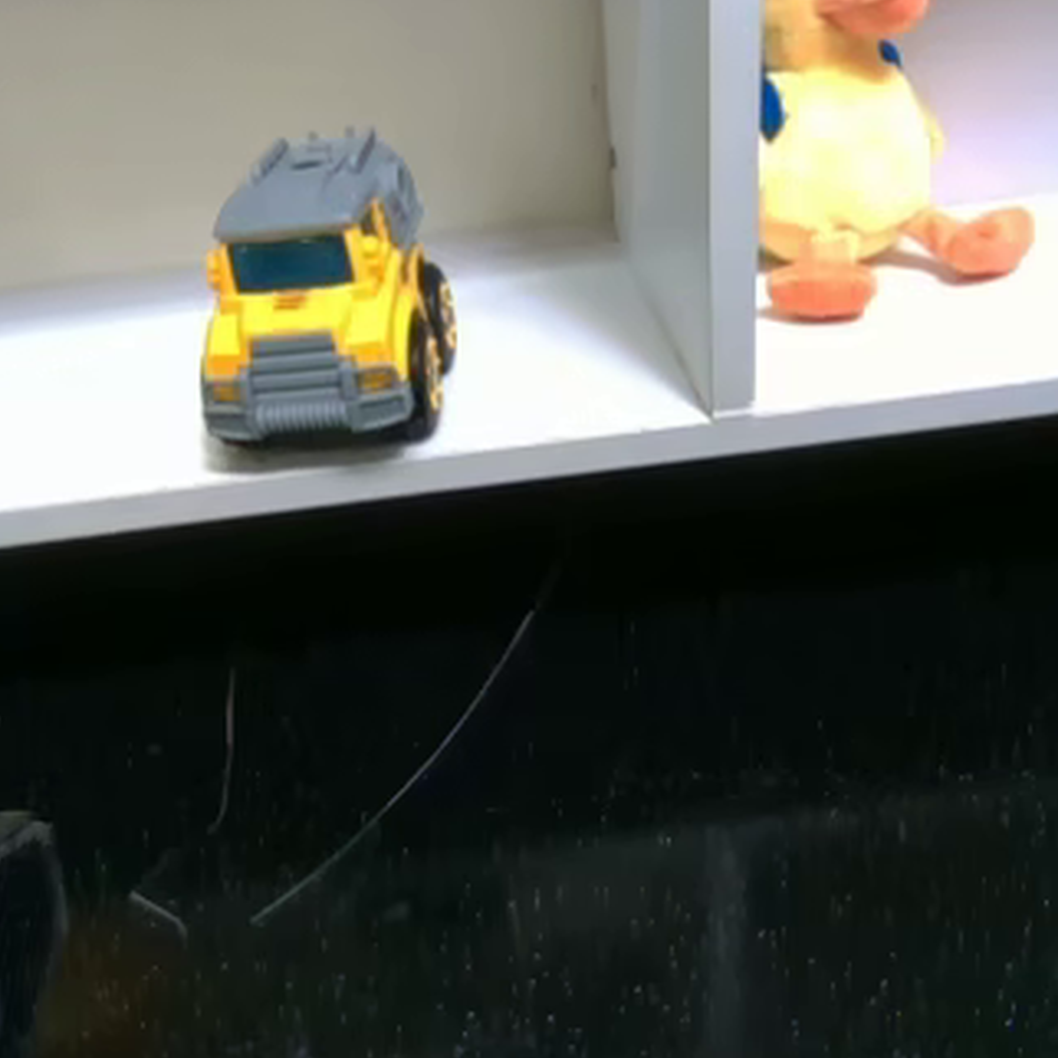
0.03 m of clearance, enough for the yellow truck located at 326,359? No.
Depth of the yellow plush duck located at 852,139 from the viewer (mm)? 340
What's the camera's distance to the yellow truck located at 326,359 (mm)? 277
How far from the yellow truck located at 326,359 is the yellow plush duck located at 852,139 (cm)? 18.9
